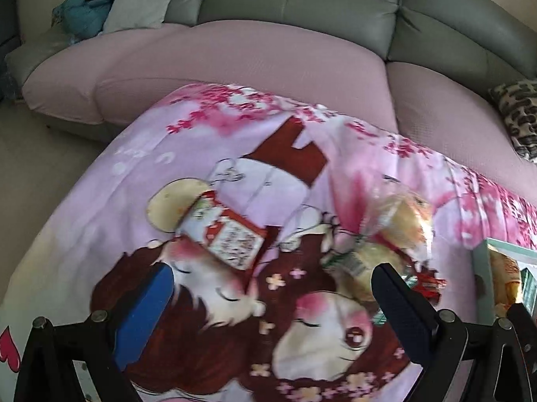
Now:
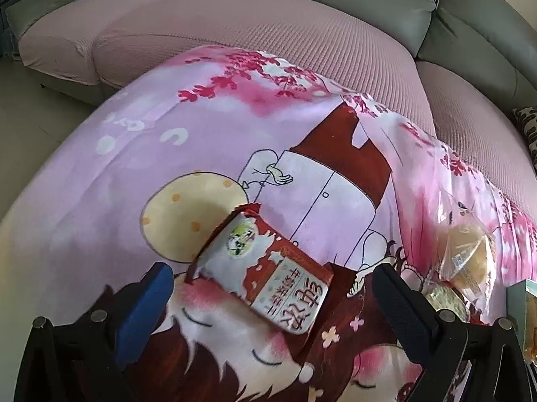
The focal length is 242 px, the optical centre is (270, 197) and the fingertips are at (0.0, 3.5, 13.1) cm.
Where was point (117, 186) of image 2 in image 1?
[129, 193]
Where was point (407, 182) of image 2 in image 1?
[342, 169]
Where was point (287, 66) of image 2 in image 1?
[250, 93]
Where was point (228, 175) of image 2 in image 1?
[200, 178]
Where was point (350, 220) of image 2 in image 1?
[287, 199]
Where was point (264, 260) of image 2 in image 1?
[217, 221]
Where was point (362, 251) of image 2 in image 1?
[297, 219]
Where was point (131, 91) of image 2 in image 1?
[133, 129]
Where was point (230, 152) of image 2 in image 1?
[202, 163]
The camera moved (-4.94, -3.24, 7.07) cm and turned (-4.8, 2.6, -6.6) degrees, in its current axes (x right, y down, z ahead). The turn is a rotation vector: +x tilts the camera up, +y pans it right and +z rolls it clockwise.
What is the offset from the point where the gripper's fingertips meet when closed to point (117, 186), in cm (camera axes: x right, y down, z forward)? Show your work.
Same point in image 1: (129, 193)
Lens distortion: too large to triangulate
Estimated depth ~ 14.2 cm
Right of the camera ~ -10.5 cm
Down from the camera ~ -0.7 cm
From the fingertips = (right, down, depth) - fingertips = (-10.5, -0.7, 14.2) - (0.0, 3.5, 13.1) = (-10.5, -4.2, 1.1) cm
Between the fingers? no
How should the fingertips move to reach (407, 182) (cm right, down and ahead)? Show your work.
Same point in image 1: (342, 169)
Lens distortion: too large to triangulate
Estimated depth ~ 19.5 cm
Right of the camera ~ 12.4 cm
Down from the camera ~ -1.3 cm
From the fingertips = (right, down, depth) - fingertips = (12.4, -1.3, 19.5) - (0.0, 3.5, 13.1) = (12.4, -4.8, 6.4) cm
Between the fingers? no
